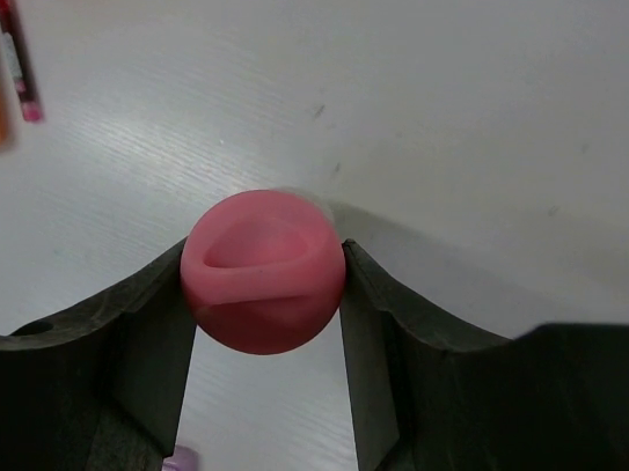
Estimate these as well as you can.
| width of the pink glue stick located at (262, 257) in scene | 4 cm. |
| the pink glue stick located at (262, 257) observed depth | 12 cm. |
